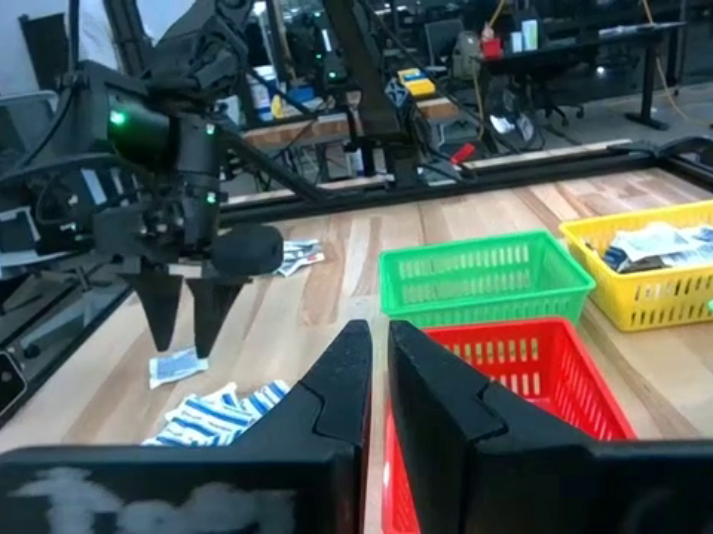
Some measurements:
Which is farther from the spot the photo was taken from, the point at <428, 343> or the point at <189, 58>? Reply in plain English.
The point at <189, 58>.
If you stretched a string from the point at <684, 242> straight to the point at <287, 419>, how long would it be, in cm? A rough figure will do. Reply in plain English.
Estimated: 43 cm.
How long would a straight line from the point at <606, 111> to the point at <556, 31> be, in cm? A rough figure will do. Reply in plain English.
Close to 114 cm.
How far is the point at <684, 242> from me, looking through this camera, in cm? A rough figure will do. Reply in plain English.
Looks like 39 cm.
How much is the distance from the point at <568, 217> to the point at <189, 58>, in cm? A rough figure will do. Reply in plain English.
Best guess: 46 cm.
How far is the point at <606, 111> from where the picture was taken, in cm? A rough figure will do. Reply in plain English.
Its depth is about 441 cm.
Camera-to-point at <556, 31> range, in cm? A rough figure will do. Reply in plain English.
About 365 cm.
Is the point at <568, 217> nearer than 32 cm to the camera or not? True or false?
False.
